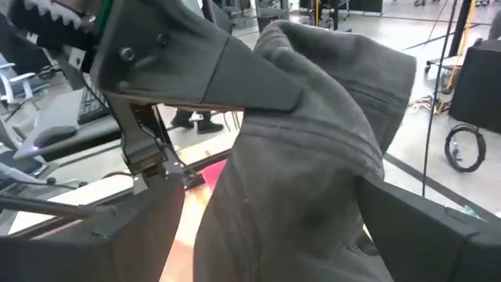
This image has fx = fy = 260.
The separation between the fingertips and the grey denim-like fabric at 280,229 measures 1.8 centimetres.
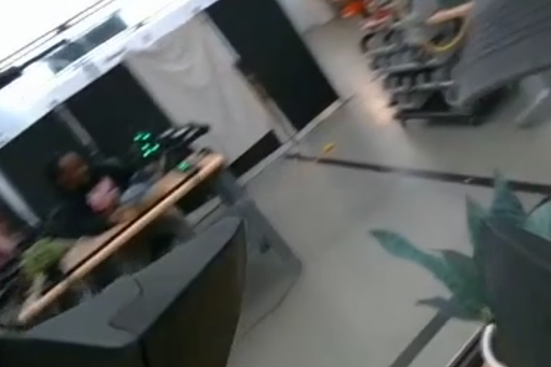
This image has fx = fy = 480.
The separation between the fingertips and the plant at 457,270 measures 36.1 centimetres.
